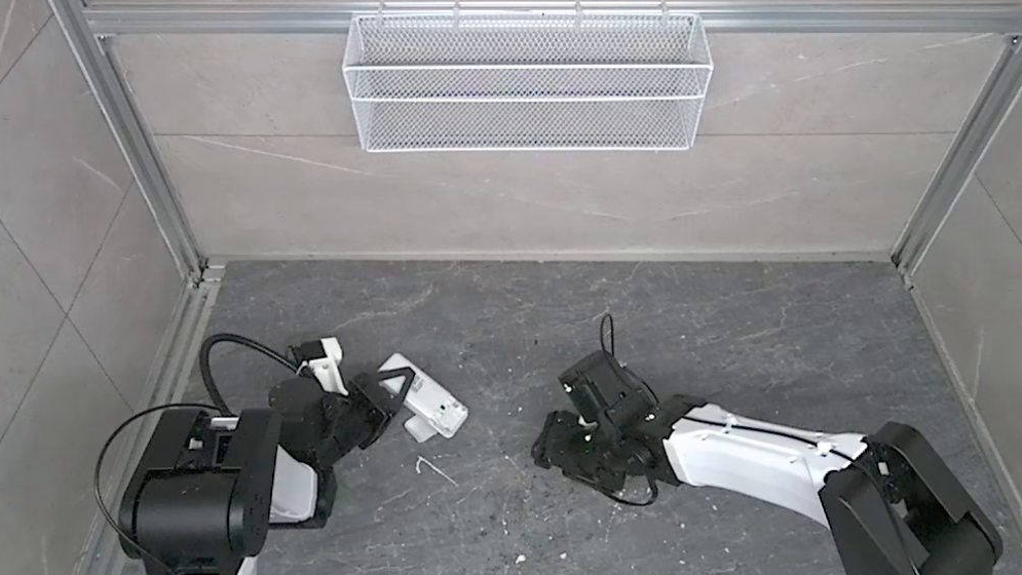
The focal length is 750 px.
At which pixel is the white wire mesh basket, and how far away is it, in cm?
(619, 88), 90.2 cm
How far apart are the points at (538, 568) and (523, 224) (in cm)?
54.3
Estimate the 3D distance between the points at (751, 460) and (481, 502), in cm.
44.1
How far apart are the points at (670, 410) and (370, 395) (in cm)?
37.3
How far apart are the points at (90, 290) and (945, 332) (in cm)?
126.6
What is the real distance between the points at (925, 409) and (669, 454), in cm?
57.6
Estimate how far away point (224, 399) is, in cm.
82.3
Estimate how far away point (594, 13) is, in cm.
90.7
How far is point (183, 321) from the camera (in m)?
1.214
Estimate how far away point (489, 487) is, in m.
0.974
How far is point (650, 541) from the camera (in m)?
0.929
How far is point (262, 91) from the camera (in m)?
1.033
